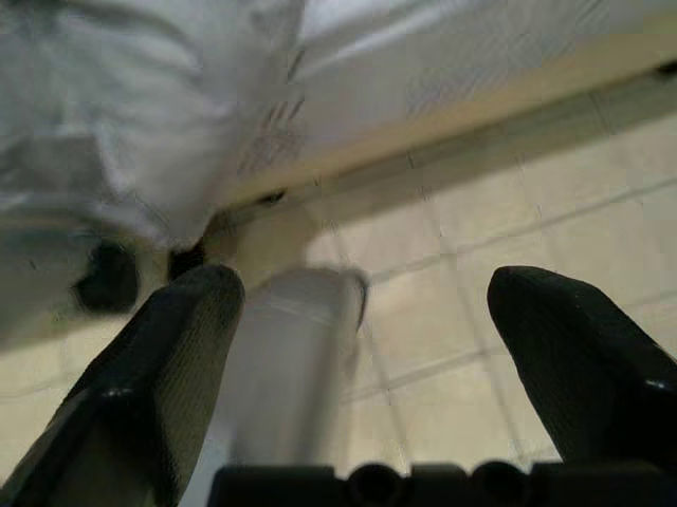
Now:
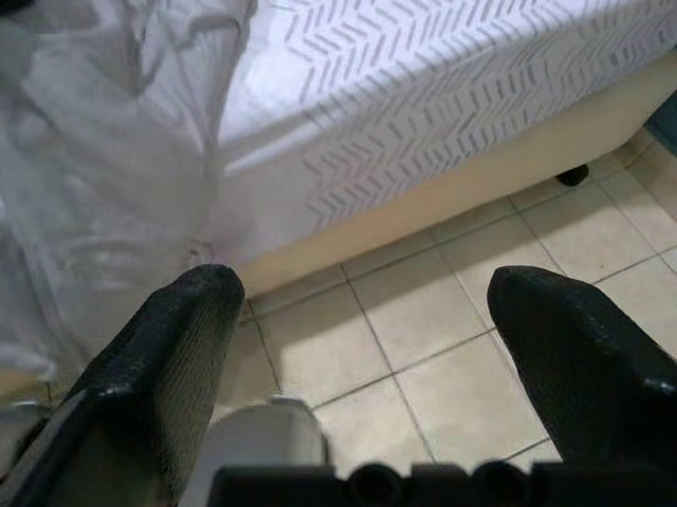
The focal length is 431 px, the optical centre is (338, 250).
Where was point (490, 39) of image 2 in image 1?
out of view
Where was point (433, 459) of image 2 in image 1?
[475, 332]
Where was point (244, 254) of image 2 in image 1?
[338, 136]
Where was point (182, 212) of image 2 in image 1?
[296, 93]
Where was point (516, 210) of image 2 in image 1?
[595, 105]
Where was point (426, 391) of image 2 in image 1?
[477, 274]
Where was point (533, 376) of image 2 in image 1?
on the gripper
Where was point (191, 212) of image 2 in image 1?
[304, 94]
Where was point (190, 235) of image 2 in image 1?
[297, 115]
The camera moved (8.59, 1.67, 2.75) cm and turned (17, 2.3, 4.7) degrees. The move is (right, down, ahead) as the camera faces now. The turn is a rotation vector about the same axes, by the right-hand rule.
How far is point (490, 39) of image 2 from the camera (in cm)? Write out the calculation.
In image 1: out of view, so can't triangulate
Depth by eye ~ 44.3 cm
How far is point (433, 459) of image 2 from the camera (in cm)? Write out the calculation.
In image 1: (475, 332)
Lens distortion: small
With the camera's turn undone = (475, 332) rotated by (-17, -2.3, -4.7) degrees = (482, 462)
Parallax in x = 482 - 433 = 49 px
Pixels from centre = 482 - 338 = 144 px
Depth = (focal length * move right - pixels from centre * move ahead) / parallax = (431 * 8.59 - 144 * 2.75) / 49 = (3702.29 - 396) / 49 = 3306.29 / 49 = 67.5 cm
